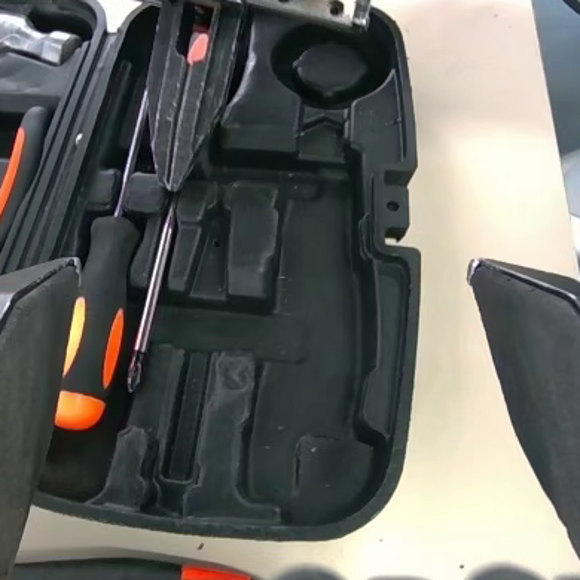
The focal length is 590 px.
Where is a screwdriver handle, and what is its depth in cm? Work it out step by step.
Pixel: (97, 332)
Edges: (79, 428), (118, 216)
Span in pixels = √((118 − 79)² + (428 − 216)²) = 216 px
Real span ≈ 8.5 cm
Distance = focal length × real span / span in pixels = 590 × 8.5 / 216 = 23.2 cm
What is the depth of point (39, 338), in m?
0.084
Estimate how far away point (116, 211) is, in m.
0.247
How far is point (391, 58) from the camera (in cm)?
27.7
